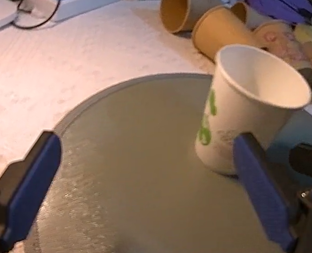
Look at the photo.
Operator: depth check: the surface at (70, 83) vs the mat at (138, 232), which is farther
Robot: Looks like the surface at (70, 83).
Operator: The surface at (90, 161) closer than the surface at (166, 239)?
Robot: nope
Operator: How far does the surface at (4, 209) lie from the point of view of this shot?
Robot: Around 71 mm.
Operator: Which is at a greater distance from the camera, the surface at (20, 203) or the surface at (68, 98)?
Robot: Looks like the surface at (68, 98).
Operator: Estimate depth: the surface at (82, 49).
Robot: Roughly 303 mm.
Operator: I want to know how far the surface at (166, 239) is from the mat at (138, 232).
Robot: About 18 mm apart.
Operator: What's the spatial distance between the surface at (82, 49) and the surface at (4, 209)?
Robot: Estimated: 263 mm.
